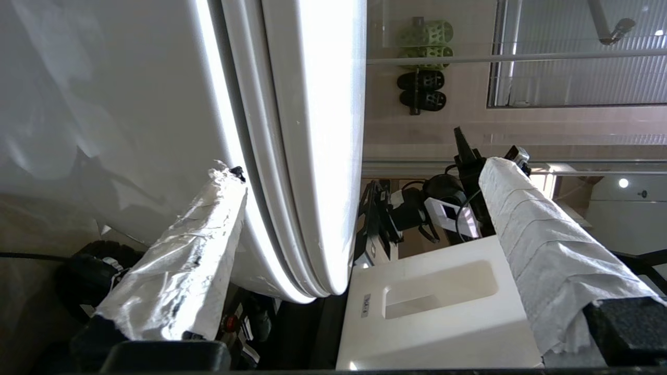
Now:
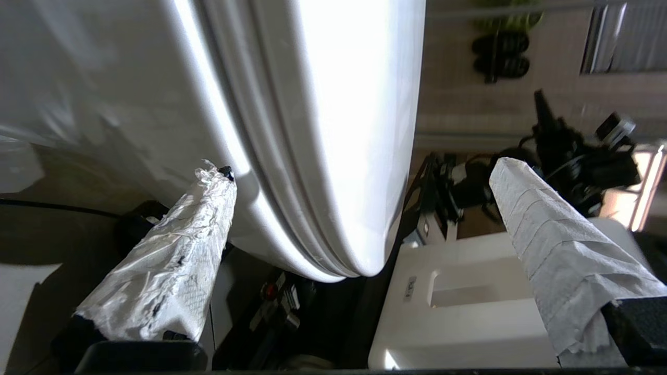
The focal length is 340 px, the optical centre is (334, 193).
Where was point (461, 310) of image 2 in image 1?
[412, 318]
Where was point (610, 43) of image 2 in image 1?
[507, 82]
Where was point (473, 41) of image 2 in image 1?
[398, 77]
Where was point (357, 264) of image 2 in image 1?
[331, 282]
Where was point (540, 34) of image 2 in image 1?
[452, 73]
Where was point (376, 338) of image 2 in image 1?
[340, 353]
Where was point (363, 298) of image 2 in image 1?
[324, 319]
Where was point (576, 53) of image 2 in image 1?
[482, 90]
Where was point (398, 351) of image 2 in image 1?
[362, 362]
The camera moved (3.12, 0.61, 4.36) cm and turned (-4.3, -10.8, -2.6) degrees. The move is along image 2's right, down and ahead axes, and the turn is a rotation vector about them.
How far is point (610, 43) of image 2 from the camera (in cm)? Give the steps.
Match in image 1: (507, 82)
Lens distortion: small
Corrected for the turn = (507, 82) rotated by (4.3, 10.8, 2.6) degrees = (611, 47)
Disparity in y = 47 - 43 = 4 px, too small to triangulate
Estimated depth ≈ 137.5 cm
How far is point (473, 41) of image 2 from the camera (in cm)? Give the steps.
Match in image 1: (398, 77)
Lens distortion: small
Corrected for the turn = (398, 77) rotated by (4.3, 10.8, 2.6) degrees = (477, 45)
Disparity in x = 477 - 473 = 4 px, too small to triangulate
Estimated depth ≈ 152.2 cm
